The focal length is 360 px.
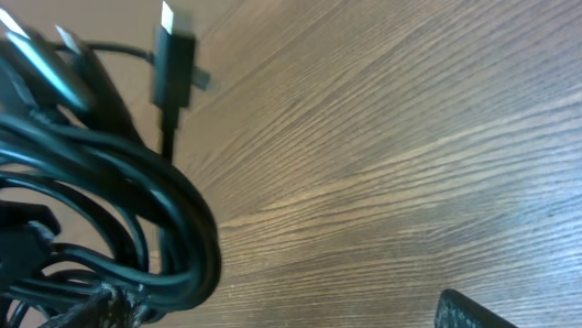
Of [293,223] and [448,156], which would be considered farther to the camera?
[293,223]

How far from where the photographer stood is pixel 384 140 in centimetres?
34.3

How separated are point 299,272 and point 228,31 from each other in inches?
16.89

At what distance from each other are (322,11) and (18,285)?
42.1 centimetres

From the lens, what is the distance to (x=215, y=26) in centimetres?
64.6

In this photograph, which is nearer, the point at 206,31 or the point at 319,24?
the point at 319,24

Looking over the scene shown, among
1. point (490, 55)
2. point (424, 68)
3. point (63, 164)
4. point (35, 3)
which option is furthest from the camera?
point (35, 3)

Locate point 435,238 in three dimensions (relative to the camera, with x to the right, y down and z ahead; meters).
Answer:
(0.116, 0.060, 0.287)

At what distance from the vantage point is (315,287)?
353mm

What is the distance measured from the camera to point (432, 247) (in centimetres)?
28.6

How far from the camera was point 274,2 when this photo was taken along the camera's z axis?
0.534 metres

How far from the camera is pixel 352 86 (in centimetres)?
38.8

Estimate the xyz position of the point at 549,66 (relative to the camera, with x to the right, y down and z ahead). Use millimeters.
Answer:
(191, -72, 264)

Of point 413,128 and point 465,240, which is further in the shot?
point 413,128

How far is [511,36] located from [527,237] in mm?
160

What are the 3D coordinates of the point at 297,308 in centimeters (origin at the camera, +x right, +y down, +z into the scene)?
(0.7, 14.8, 35.9)

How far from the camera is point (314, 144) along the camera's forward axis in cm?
40.4

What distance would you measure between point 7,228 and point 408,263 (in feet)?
0.884

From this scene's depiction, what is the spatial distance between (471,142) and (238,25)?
0.434 m

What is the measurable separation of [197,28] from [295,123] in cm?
34.7

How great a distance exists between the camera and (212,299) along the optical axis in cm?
45.4

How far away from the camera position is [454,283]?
0.268 m

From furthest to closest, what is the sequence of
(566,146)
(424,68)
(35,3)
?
(35,3), (424,68), (566,146)
